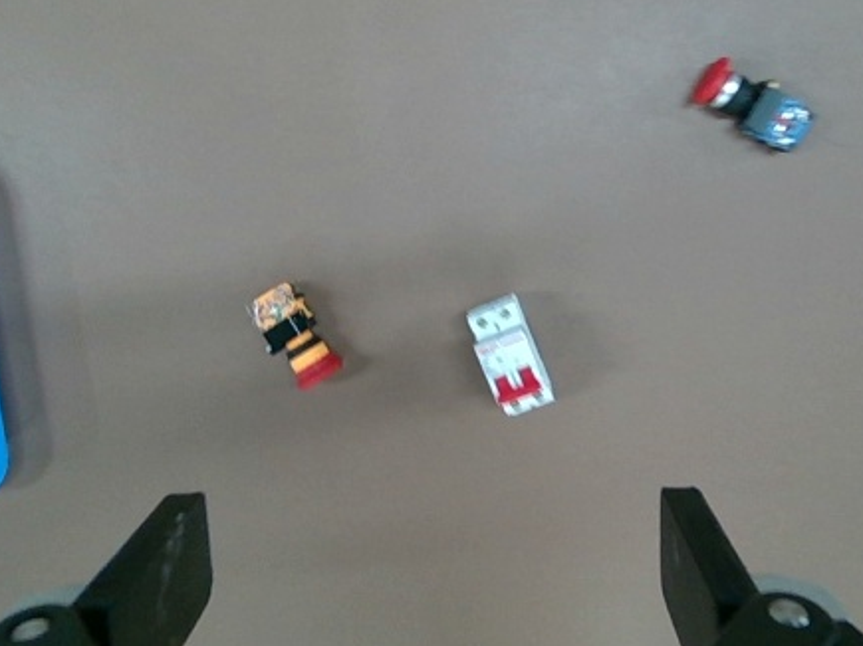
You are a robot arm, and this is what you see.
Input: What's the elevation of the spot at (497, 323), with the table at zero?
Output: 4.3 cm
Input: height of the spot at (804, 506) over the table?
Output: 0.0 cm
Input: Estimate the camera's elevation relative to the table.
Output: 57.1 cm
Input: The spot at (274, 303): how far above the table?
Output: 2.8 cm
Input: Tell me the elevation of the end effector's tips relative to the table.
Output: 41.5 cm
